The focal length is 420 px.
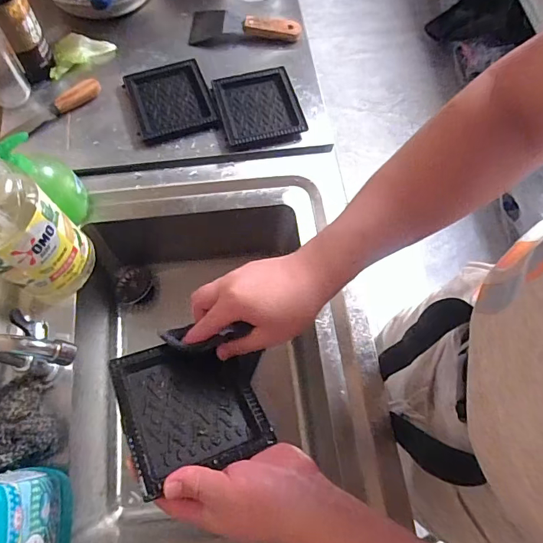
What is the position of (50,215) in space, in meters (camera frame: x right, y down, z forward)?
(-0.250, -0.064, 0.460)

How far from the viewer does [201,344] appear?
414mm

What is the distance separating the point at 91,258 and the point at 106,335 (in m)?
0.181

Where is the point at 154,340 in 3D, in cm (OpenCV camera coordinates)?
(-21.4, 12.4, 76.2)

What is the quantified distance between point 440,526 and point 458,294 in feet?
1.023

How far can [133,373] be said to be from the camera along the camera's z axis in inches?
16.13

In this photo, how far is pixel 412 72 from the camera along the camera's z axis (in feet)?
6.672

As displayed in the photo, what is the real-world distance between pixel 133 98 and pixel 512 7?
1.924m

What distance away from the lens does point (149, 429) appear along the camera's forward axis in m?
0.381

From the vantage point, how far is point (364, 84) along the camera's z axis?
1.974 metres

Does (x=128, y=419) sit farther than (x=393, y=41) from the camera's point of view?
No

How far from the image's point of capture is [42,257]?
1.520 ft

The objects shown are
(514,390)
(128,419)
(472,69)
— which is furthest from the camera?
(472,69)

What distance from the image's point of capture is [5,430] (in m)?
0.453

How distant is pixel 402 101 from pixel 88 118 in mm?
1686

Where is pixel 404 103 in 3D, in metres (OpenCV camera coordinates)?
(0.615, -0.785, 1.994)

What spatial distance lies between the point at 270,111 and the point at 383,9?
1944mm

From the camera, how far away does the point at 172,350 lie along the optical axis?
427 mm

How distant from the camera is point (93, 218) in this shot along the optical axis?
61.5 centimetres

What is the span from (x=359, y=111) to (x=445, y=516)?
1.706 metres

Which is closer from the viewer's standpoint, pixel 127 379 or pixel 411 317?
pixel 127 379

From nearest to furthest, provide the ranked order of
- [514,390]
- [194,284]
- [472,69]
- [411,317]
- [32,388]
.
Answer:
[514,390] → [32,388] → [411,317] → [194,284] → [472,69]

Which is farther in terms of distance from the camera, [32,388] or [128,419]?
[32,388]
